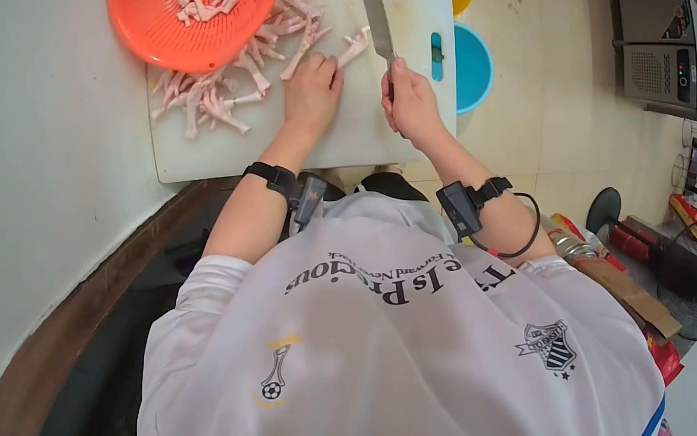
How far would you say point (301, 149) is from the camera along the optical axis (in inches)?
16.43

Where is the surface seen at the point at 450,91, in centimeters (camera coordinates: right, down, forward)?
(19.2, -24.0, 51.2)

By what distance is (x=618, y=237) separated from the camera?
1.75 metres

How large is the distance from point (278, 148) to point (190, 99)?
0.655 ft

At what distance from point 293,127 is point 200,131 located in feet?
0.67

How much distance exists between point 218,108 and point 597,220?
2.57 meters

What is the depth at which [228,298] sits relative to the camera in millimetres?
272

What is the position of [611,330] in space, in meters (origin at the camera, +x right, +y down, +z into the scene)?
(0.223, 0.106, 0.171)

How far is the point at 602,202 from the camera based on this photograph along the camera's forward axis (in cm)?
173.6

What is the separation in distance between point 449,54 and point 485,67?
0.64 m

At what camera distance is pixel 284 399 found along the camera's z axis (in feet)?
0.56

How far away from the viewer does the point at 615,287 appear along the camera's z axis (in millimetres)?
803

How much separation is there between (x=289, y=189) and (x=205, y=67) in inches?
9.40

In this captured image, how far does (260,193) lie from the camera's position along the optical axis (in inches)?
14.78

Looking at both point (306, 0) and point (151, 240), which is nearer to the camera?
point (306, 0)

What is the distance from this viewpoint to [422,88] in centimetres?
37.4

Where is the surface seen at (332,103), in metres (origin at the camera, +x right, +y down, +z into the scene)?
(-0.027, -0.178, 0.446)

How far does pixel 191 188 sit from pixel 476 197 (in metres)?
0.67

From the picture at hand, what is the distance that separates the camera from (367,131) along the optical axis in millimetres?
514
